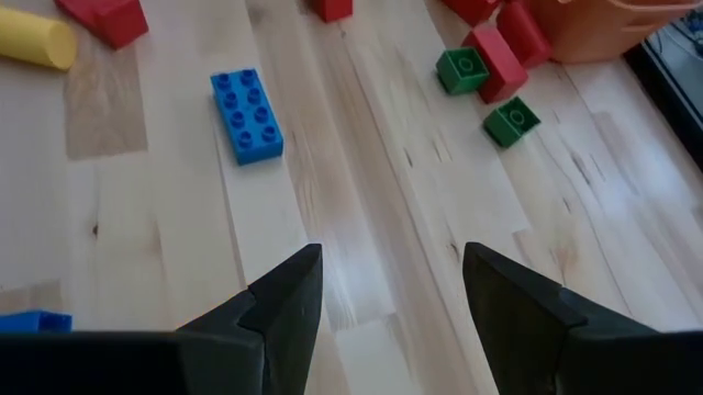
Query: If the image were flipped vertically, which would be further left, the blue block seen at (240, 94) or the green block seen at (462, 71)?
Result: the blue block
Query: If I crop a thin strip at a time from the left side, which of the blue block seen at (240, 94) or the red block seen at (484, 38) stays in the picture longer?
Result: the red block
